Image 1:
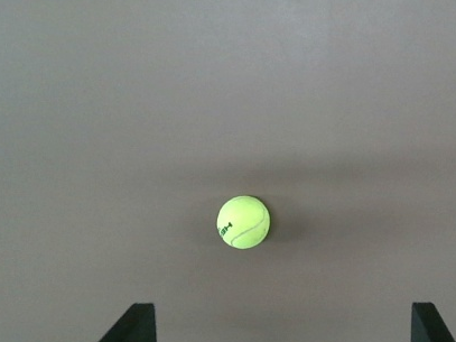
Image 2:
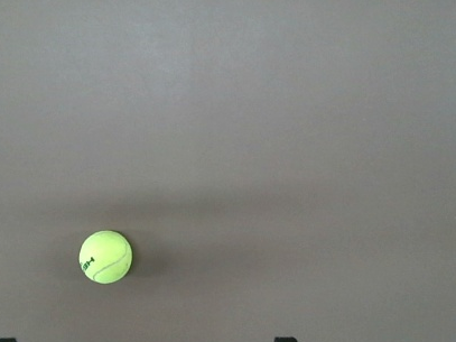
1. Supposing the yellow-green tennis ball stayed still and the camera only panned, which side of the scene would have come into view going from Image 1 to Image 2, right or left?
right
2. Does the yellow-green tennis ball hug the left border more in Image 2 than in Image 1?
yes
